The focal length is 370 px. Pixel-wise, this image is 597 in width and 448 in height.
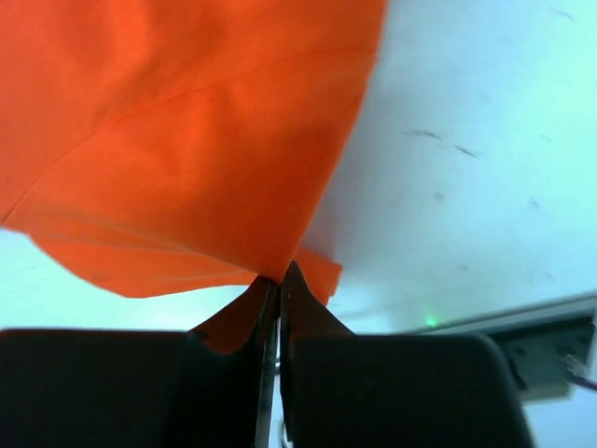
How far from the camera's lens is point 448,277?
0.220m

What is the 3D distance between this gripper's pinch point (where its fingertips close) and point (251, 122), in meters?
0.066

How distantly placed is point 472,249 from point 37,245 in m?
0.241

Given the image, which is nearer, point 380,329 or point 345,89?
point 345,89

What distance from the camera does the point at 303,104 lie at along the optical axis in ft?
0.505

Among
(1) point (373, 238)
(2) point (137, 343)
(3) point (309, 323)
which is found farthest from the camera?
(1) point (373, 238)

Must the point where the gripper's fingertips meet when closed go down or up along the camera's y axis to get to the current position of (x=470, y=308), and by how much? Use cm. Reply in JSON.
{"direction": "down", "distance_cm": 3.5}

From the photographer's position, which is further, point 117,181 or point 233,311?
point 117,181

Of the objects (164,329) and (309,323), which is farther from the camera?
(164,329)

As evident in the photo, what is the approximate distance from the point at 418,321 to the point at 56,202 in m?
0.224

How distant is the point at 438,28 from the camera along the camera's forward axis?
0.138 meters

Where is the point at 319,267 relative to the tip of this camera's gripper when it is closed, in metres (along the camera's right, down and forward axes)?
(0.018, 0.005, 0.059)

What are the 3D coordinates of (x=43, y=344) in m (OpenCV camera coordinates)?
(-0.023, 0.011, 0.033)

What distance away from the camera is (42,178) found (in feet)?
0.572

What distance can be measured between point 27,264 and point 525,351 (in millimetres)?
330

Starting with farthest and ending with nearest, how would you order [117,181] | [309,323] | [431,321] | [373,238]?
[431,321] > [373,238] > [117,181] > [309,323]

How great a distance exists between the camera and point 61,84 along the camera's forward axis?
0.488ft

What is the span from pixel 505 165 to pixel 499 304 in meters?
0.106

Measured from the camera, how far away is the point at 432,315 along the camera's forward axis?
0.241 meters

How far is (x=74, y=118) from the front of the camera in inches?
6.26

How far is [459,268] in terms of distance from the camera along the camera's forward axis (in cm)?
21.6

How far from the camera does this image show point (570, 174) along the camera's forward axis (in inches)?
6.98

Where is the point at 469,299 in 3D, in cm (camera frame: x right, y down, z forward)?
(10.9, 4.4, 23.2)

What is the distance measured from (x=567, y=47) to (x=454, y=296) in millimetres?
144

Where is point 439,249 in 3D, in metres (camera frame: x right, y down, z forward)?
(0.080, 0.011, 0.206)

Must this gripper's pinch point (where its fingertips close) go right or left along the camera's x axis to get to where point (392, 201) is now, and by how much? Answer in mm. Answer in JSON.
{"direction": "right", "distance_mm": 54}
